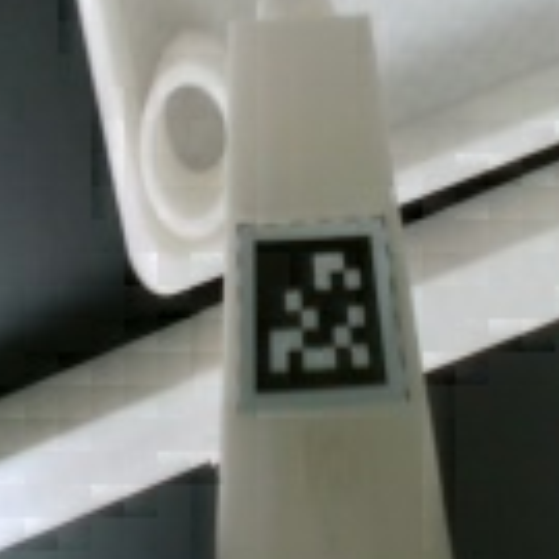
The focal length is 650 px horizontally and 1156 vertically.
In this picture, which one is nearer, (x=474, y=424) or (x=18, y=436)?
(x=18, y=436)

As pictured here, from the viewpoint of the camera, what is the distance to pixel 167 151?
23.0 centimetres

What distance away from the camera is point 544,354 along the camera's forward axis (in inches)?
10.58

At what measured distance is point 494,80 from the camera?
23.9 centimetres

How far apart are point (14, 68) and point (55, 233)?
36 mm

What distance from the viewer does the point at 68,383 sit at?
0.258m

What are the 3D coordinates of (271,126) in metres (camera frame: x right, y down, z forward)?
(-0.001, -0.015, 0.113)

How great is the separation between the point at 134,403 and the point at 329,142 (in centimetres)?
14.6

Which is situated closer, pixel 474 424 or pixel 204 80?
pixel 204 80

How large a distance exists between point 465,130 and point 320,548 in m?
0.162

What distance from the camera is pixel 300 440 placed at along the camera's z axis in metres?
0.086

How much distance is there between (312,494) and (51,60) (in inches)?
7.21

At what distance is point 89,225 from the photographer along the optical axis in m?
0.250

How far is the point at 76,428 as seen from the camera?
23.9 cm

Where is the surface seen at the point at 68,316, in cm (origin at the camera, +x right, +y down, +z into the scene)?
(-8.2, 0.8, 25.8)

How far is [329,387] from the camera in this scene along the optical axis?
0.089 metres

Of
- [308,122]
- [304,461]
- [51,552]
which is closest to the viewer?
[304,461]

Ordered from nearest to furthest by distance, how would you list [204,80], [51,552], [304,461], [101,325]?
[304,461]
[204,80]
[101,325]
[51,552]

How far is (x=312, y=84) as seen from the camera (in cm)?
11.8

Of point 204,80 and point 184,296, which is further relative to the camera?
point 184,296

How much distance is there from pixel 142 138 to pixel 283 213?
118 mm

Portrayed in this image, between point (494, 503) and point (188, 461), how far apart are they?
138 millimetres

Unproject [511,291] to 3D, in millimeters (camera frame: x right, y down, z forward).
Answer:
(83, 3, 232)
